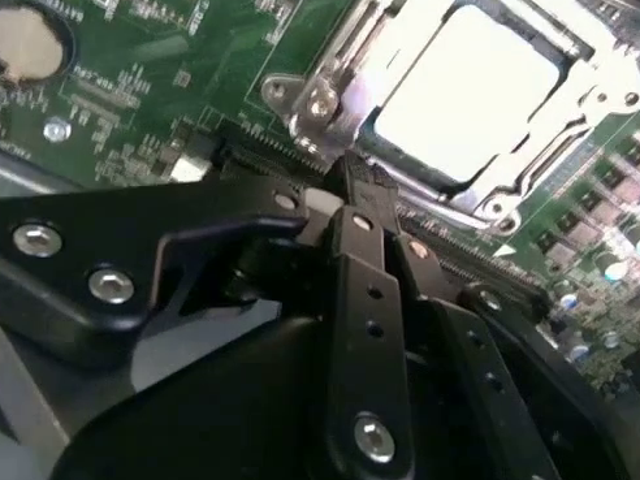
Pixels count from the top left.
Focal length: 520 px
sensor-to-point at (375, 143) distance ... 6.2 in
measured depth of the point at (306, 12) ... 5.5 in
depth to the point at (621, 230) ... 7.4 in
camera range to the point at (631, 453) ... 3.4 in
